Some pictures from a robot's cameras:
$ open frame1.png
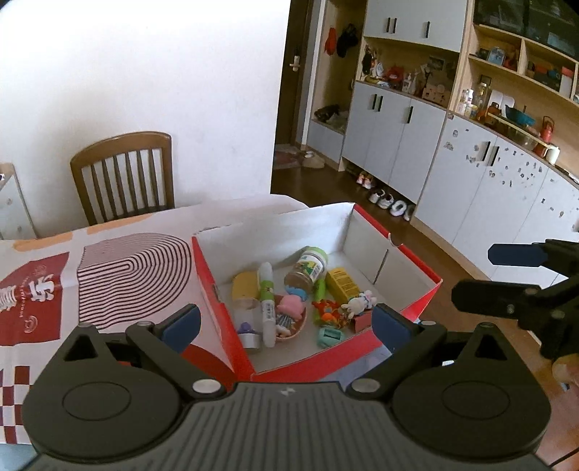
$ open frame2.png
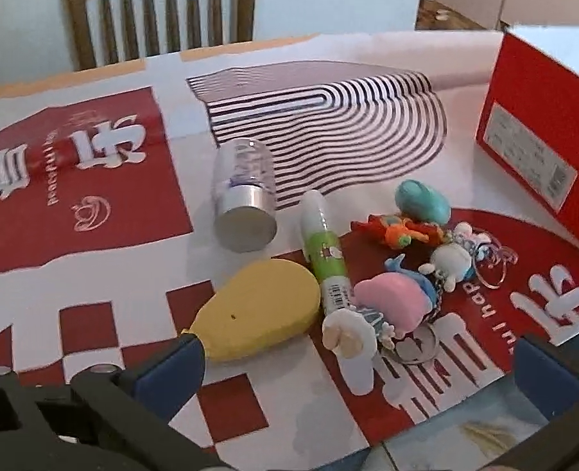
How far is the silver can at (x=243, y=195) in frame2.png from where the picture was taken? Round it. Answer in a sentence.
The silver can at (x=243, y=195) in frame2.png lies at roughly 28 centimeters from the camera.
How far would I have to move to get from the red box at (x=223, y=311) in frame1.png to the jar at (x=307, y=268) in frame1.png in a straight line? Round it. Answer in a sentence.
The estimated distance from the jar at (x=307, y=268) in frame1.png to the red box at (x=223, y=311) in frame1.png is 18 centimeters.
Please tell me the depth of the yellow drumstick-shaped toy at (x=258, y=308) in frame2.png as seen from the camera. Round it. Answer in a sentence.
The z-distance from the camera to the yellow drumstick-shaped toy at (x=258, y=308) in frame2.png is 25 centimeters.
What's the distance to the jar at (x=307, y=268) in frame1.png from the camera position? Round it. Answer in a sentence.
Looking through the camera, the jar at (x=307, y=268) in frame1.png is about 42 centimeters away.
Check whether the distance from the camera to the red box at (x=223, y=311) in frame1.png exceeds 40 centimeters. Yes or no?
No
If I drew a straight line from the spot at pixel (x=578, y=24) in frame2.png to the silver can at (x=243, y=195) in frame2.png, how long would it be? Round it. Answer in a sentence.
Measured point to point, the spot at pixel (x=578, y=24) in frame2.png and the silver can at (x=243, y=195) in frame2.png are 239 centimeters apart.
